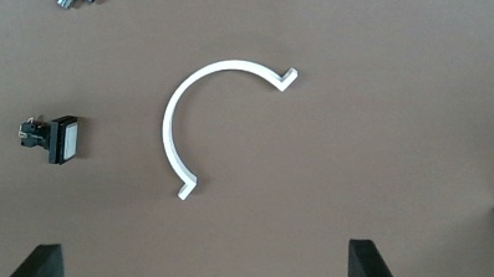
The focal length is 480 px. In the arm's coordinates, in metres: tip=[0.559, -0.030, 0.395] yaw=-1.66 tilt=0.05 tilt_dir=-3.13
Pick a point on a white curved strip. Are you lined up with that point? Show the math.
White curved strip: pixel (225, 65)
Spot straight below the gripper: (228, 77)
Error right in the image ≈ -0.002 m
Error up in the image ≈ 0.015 m
Image right, in the arm's axes = (cos(yaw), sin(yaw)) = (cos(-1.66), sin(-1.66)) = (-0.089, -0.996)
Image up, in the arm's axes = (-sin(yaw), cos(yaw)) = (0.996, -0.089)
Move = error right × image right + error up × image up = -0.002 × (-0.089, -0.996) + 0.015 × (0.996, -0.089) = (0.015, 0.001) m
Goal = tip + move = (0.559, -0.030) + (0.015, 0.001) = (0.574, -0.029) m
Distance to move = √(0.015² + 0.001²) = 0.015 m
Lined up (within 0.02 m)? 0.015 < 0.02, so yes
